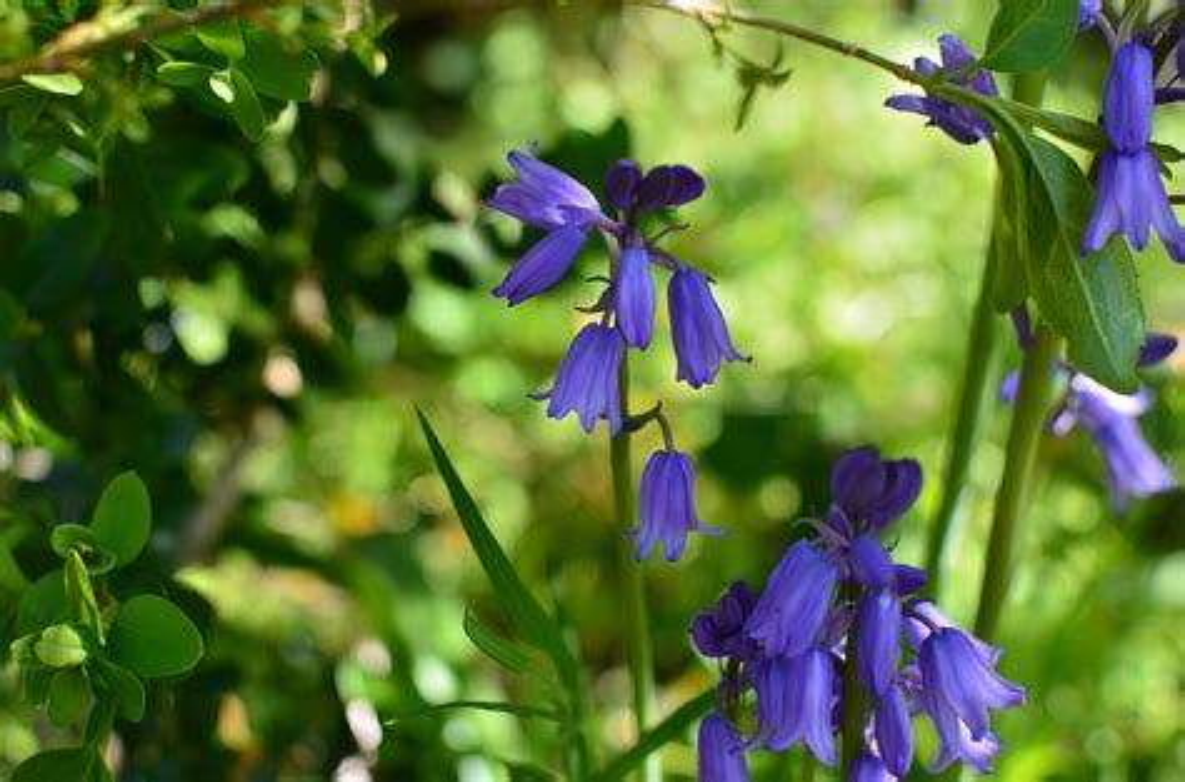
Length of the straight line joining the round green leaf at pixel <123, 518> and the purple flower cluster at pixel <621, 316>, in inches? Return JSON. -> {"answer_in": 3.9}
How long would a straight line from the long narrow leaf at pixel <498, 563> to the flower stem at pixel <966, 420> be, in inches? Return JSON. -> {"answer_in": 4.7}
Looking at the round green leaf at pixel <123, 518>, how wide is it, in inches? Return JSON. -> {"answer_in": 0.4}
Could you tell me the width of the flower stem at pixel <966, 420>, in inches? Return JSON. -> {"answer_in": 0.2}
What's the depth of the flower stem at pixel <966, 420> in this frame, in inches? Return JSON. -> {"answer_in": 22.4}
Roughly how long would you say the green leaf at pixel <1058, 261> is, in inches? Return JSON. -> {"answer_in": 2.3}
